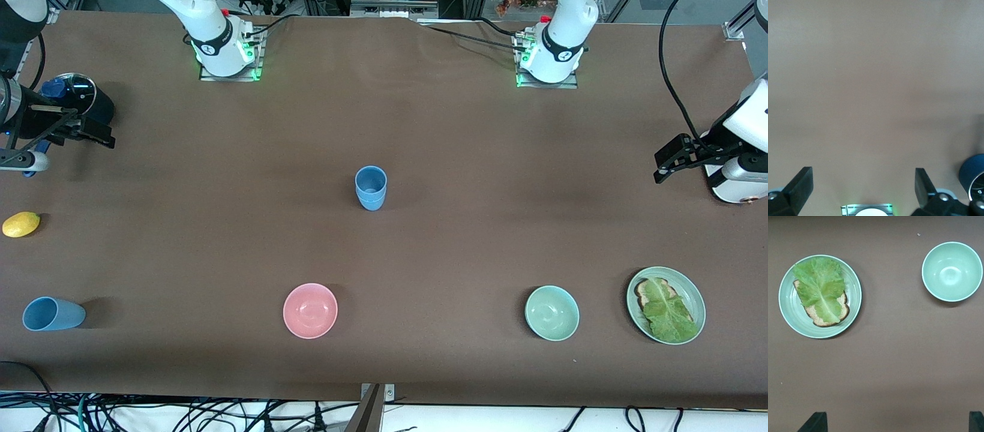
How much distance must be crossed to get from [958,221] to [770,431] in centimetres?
69.1

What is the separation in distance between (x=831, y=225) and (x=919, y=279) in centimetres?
26.1

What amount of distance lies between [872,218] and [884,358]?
0.349 meters

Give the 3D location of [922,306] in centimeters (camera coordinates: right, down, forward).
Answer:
(11.3, -4.1, 57.5)

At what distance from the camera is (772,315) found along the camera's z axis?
2.108ft

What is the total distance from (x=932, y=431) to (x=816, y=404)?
28.7cm

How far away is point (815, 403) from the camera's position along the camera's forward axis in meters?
0.610

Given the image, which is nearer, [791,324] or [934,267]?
[934,267]

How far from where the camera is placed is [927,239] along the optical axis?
0.582 meters

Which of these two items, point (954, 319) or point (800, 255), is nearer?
point (954, 319)

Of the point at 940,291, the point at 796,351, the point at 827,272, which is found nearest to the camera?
the point at 940,291

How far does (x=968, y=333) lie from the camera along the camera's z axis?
55.0cm

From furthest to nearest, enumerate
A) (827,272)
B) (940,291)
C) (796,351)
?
(796,351) > (827,272) > (940,291)

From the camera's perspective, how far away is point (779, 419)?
0.624 meters

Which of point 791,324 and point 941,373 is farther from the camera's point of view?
point 791,324

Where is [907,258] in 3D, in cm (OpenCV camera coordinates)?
(7.9, -16.3, 58.9)

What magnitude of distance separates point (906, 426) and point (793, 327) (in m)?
0.357

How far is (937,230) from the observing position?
1.899 ft

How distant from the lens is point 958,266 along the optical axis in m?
0.546

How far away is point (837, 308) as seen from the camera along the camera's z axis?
22.86 inches

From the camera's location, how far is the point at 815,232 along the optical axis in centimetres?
63.6

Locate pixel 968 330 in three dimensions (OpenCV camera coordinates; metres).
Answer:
(0.220, 0.014, 0.551)

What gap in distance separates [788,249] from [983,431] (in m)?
0.644
